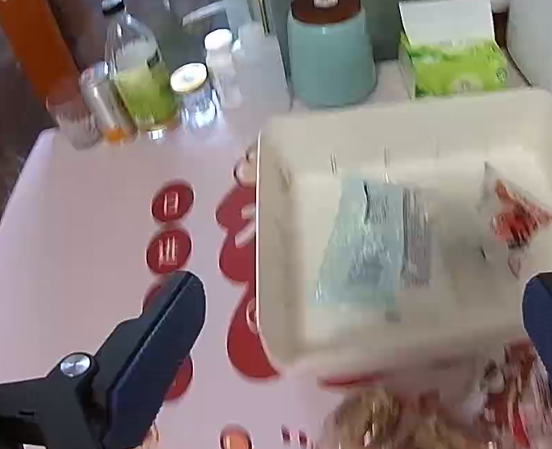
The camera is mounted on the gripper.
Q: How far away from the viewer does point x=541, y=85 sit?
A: The depth is 45.1 cm.
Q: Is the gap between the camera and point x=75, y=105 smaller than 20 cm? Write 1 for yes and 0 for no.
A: 0
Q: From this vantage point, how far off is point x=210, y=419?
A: Estimated at 35.2 cm.
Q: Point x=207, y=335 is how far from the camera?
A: About 40.0 cm from the camera.
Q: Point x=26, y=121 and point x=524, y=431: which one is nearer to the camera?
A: Should be point x=524, y=431.
